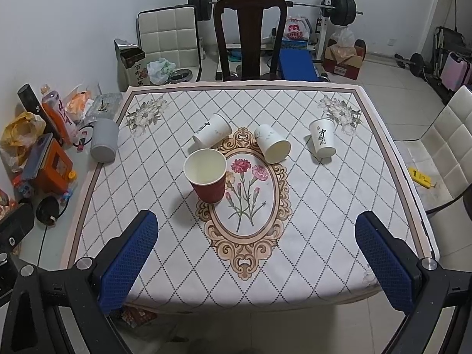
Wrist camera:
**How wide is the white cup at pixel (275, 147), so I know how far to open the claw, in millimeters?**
About 62 mm, judging by the image.

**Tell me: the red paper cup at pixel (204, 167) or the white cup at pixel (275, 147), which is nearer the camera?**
The red paper cup is closer.

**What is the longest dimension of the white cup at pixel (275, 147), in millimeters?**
Maybe 104 mm.

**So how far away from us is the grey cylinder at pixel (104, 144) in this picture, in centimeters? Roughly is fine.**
Estimated at 55 cm.

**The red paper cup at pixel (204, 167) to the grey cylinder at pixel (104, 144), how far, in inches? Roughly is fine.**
Roughly 12 in.

